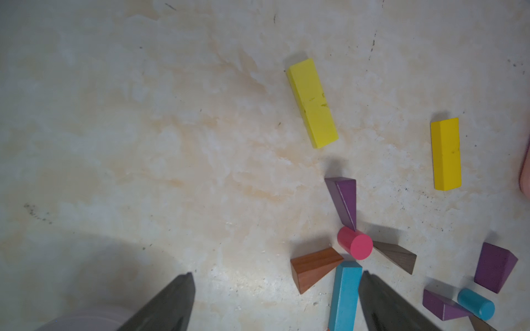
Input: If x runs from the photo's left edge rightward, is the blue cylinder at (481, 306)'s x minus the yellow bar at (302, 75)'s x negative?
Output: no
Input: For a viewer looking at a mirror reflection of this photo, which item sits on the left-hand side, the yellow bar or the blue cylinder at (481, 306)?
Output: the blue cylinder
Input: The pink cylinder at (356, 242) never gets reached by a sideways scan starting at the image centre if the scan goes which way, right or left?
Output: left
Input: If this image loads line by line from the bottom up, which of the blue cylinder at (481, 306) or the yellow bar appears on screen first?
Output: the blue cylinder
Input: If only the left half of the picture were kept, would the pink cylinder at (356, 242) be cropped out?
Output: yes
